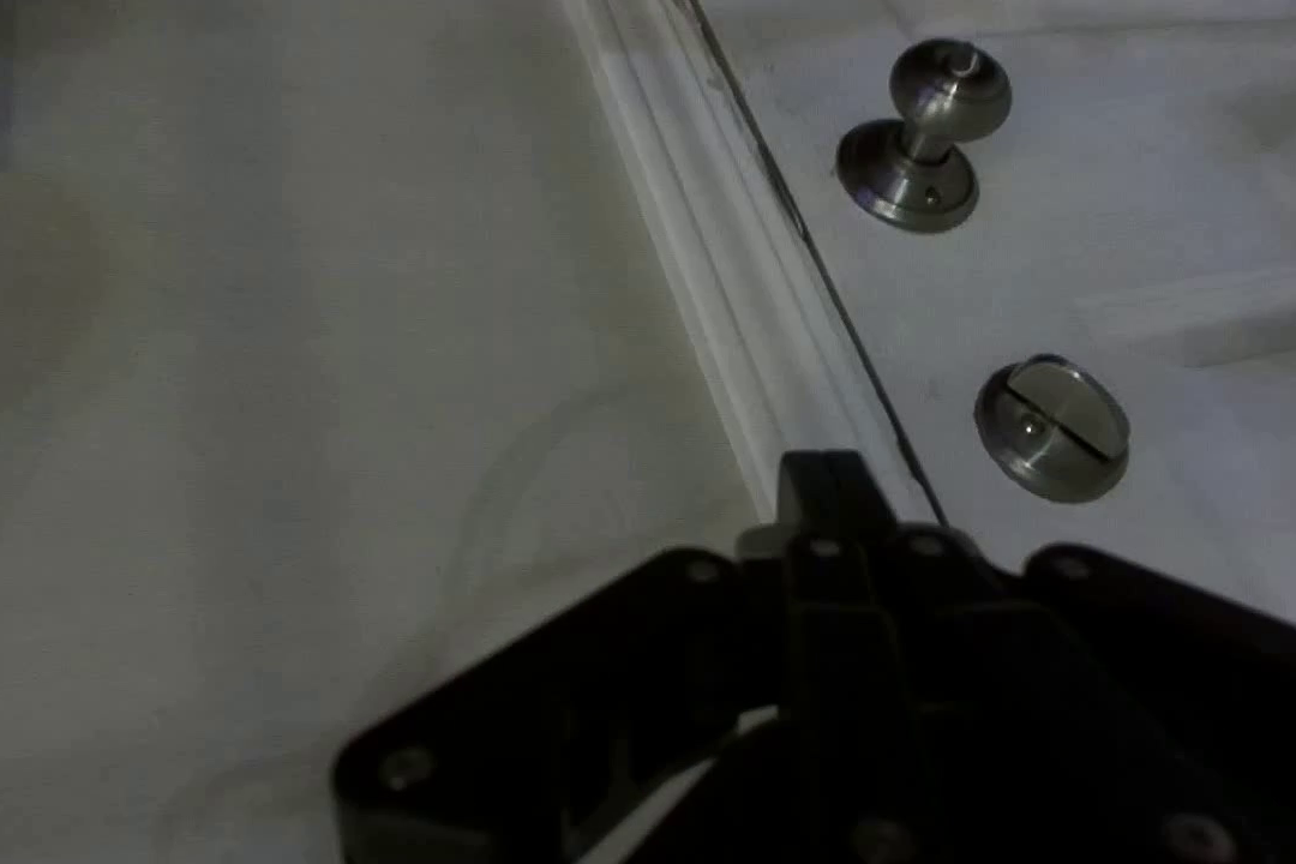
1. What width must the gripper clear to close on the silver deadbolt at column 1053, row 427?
2.5 inches
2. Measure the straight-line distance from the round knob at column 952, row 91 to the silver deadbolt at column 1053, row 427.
5.6 inches
